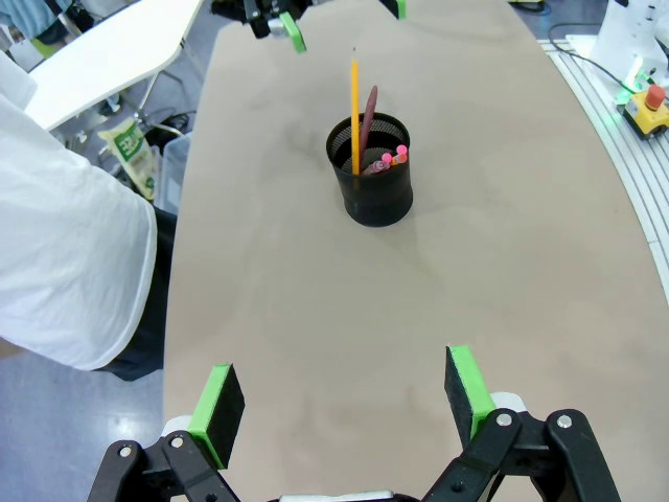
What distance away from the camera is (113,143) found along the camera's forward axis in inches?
61.66

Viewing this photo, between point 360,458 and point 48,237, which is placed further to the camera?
point 48,237

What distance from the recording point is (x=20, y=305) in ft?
1.30

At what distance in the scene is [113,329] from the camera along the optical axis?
21.60 inches

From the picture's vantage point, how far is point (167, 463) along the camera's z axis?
0.09 meters

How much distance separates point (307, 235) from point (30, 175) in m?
0.40

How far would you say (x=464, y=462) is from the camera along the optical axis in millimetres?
78

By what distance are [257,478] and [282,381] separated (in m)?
0.11

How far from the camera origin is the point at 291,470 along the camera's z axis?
344mm

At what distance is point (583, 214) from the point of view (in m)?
0.38

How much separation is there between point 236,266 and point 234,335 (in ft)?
0.28

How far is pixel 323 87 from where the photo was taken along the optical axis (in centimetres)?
54.7

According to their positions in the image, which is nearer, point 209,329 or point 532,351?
point 532,351

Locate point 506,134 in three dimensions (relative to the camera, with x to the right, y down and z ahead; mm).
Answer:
(225, -166, 445)

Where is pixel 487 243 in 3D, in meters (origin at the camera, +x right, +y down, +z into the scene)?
(0.168, -0.019, 0.395)

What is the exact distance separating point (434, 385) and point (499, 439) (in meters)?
0.28

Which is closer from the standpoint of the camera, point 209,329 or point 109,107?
point 209,329

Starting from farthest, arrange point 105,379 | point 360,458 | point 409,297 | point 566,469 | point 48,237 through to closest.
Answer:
point 105,379 → point 48,237 → point 409,297 → point 360,458 → point 566,469

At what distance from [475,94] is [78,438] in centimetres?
206.8

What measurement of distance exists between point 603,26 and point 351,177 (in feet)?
2.28

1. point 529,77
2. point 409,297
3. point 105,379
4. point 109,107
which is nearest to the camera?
point 409,297

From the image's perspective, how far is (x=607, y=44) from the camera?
538 mm

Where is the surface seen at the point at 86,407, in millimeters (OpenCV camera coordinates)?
(-1218, 718, 1475)
